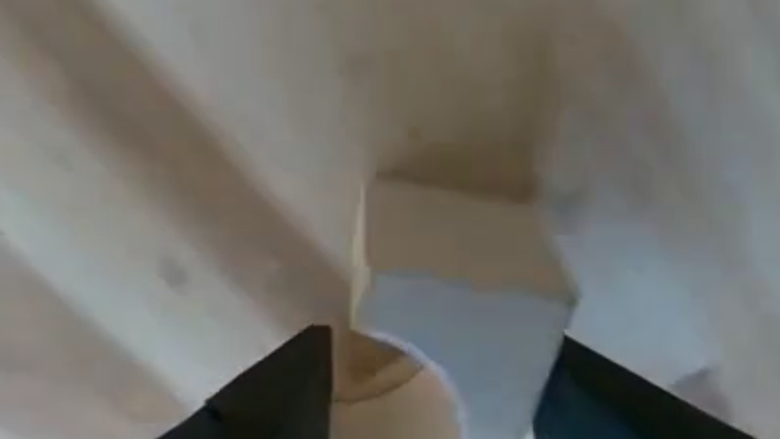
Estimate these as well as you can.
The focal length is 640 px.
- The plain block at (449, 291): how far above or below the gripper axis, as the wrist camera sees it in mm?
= 23 up
